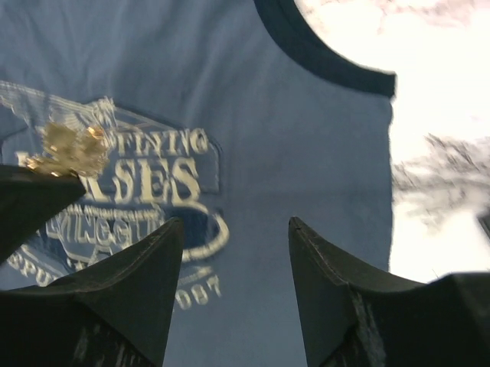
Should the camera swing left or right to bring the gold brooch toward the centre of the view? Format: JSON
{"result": "left"}
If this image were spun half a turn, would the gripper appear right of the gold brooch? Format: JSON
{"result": "no"}
